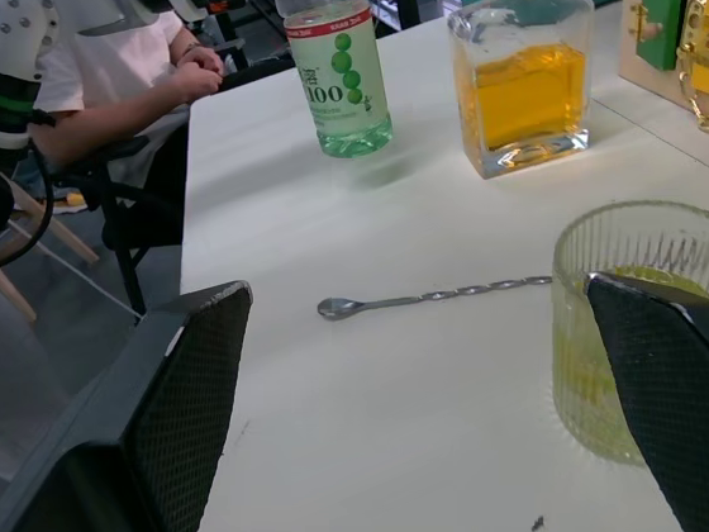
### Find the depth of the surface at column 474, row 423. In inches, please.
9.6 inches

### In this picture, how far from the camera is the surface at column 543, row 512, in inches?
8.1 inches

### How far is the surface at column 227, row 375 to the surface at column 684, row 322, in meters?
0.074 meters

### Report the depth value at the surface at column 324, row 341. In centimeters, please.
30.8 centimeters

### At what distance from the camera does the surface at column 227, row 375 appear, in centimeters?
8.9 centimeters

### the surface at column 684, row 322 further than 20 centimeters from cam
no

